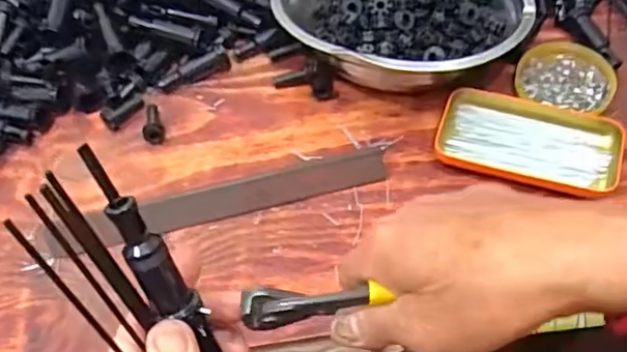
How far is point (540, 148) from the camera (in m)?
0.50
